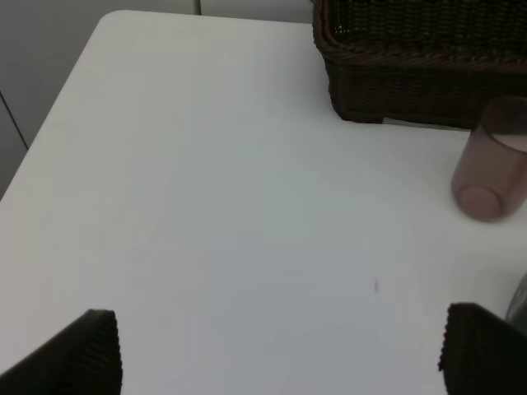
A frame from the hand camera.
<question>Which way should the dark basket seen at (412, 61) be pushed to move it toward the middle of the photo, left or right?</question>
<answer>Left.</answer>
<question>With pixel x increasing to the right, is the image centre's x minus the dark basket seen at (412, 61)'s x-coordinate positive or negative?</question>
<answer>Negative.</answer>
